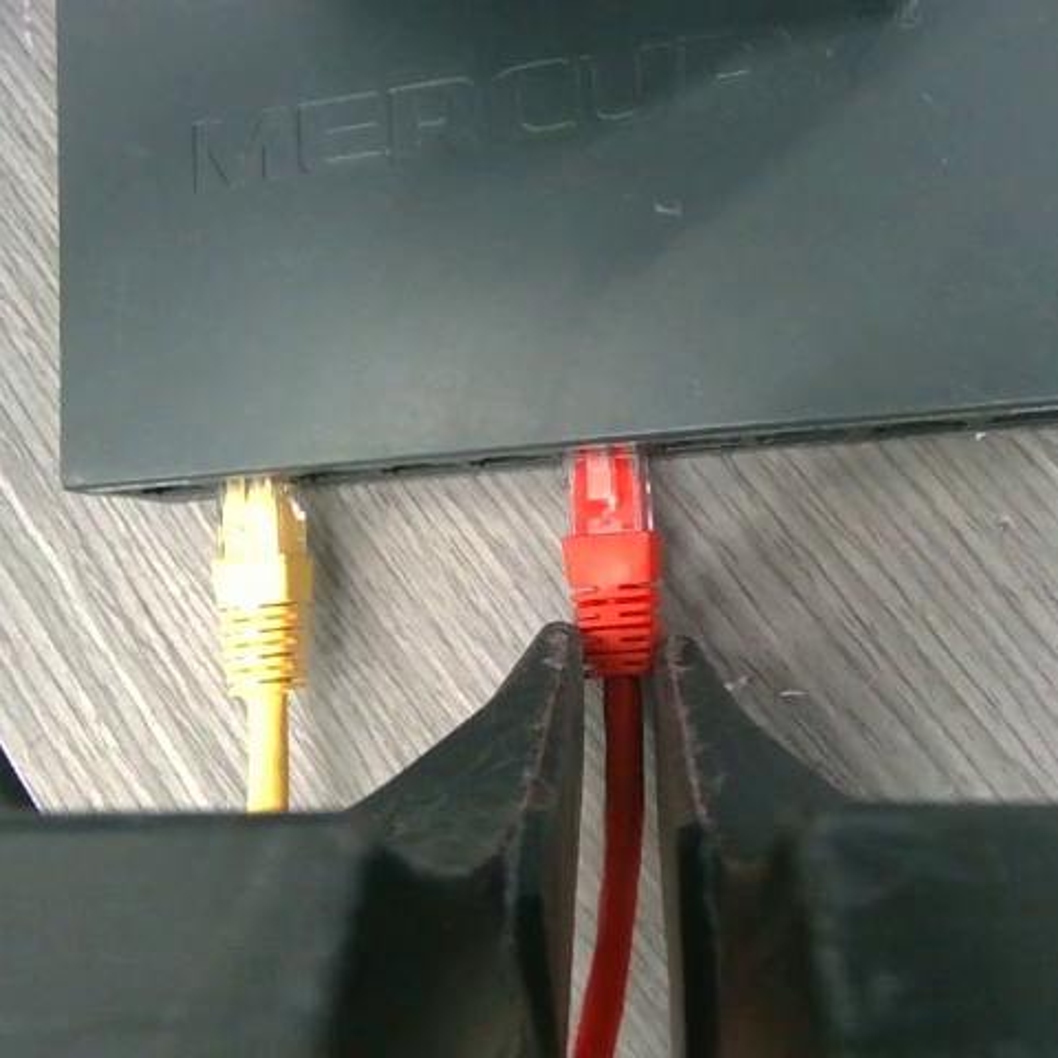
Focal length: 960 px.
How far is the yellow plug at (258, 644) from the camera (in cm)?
14.0
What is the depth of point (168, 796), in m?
0.168
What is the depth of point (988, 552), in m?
0.142
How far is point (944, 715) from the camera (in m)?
0.143
